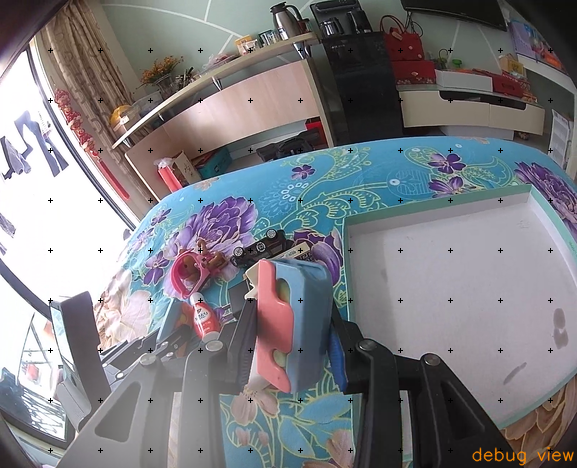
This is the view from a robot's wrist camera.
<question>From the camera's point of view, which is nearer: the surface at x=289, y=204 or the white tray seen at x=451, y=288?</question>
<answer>white tray seen at x=451, y=288</answer>
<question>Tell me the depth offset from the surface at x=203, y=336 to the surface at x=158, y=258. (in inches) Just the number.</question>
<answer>6.0</answer>
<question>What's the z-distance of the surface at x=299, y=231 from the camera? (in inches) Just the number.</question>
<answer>11.3</answer>
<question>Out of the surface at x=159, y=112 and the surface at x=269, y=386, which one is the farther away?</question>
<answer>surface at x=159, y=112</answer>
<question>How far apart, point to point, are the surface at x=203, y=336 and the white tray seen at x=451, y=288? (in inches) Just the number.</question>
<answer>9.7</answer>
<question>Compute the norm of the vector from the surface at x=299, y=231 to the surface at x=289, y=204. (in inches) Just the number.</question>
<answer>2.2</answer>
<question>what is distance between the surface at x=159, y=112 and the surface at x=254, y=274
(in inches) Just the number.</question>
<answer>72.1</answer>
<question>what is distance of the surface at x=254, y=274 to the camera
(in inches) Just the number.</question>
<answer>7.6</answer>
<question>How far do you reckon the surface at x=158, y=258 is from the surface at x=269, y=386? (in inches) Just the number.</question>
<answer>12.1</answer>
